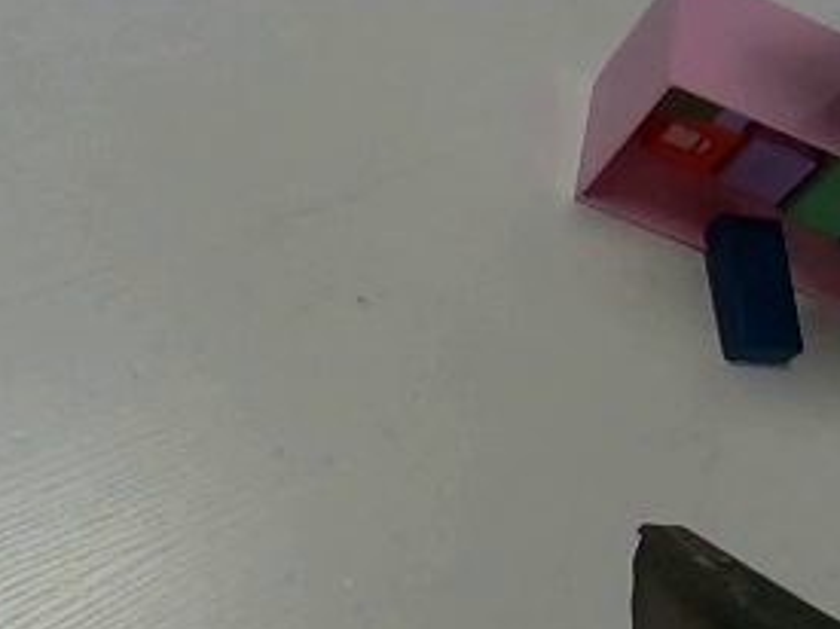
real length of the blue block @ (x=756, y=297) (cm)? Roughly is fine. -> about 6 cm
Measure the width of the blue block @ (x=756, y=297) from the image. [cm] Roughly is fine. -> about 3 cm
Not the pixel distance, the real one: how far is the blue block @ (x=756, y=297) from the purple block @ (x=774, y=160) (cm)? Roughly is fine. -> about 6 cm
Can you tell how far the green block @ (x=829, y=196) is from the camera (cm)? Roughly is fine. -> about 47 cm
